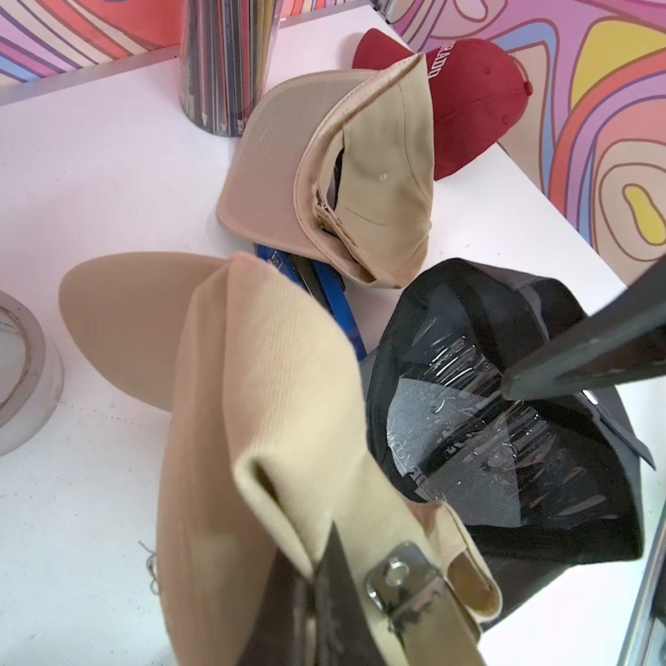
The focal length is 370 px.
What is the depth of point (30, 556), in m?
0.232
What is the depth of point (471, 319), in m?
0.336
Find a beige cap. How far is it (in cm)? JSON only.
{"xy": [352, 119], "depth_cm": 34.0}
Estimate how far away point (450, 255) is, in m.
0.441
